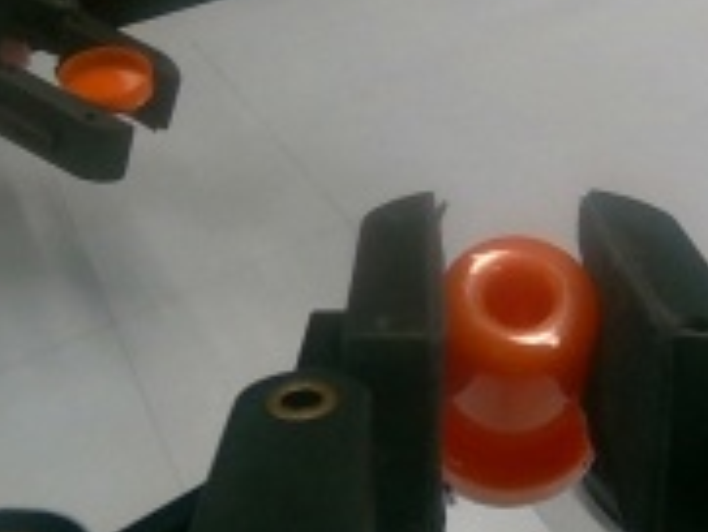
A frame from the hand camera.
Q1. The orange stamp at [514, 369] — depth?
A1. 3.5 inches

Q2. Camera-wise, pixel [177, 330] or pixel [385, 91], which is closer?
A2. pixel [177, 330]

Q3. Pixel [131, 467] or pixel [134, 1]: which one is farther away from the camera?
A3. pixel [134, 1]

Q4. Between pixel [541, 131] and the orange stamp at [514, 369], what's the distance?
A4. 11.1 inches

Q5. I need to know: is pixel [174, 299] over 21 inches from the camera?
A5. nope

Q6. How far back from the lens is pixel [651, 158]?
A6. 12.9 inches

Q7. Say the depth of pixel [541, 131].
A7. 14.0 inches

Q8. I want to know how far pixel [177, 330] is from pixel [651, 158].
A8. 7.5 inches

